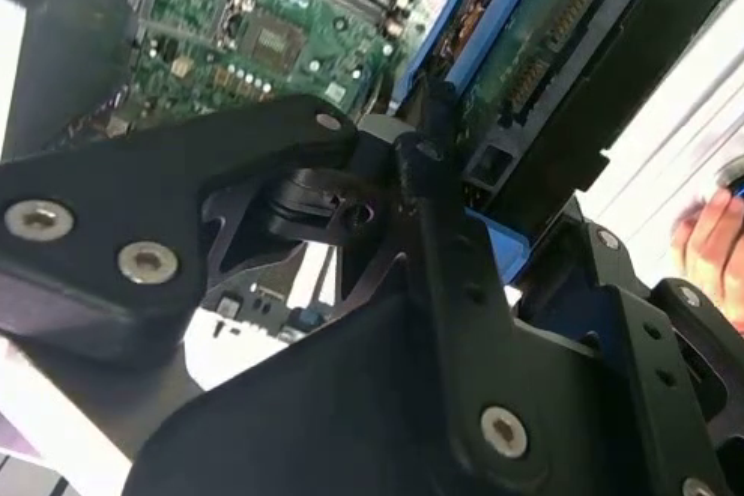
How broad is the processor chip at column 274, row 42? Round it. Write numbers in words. four centimetres
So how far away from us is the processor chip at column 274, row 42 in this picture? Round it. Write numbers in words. forty-four centimetres
